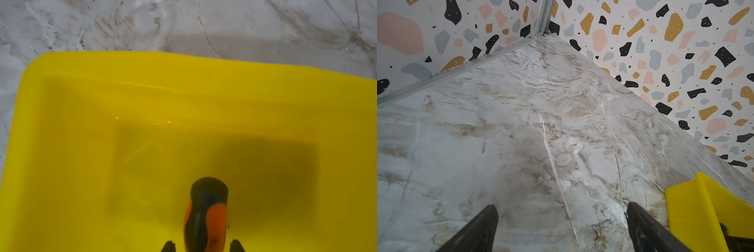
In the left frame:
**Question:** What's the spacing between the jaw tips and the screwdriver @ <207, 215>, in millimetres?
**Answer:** 26

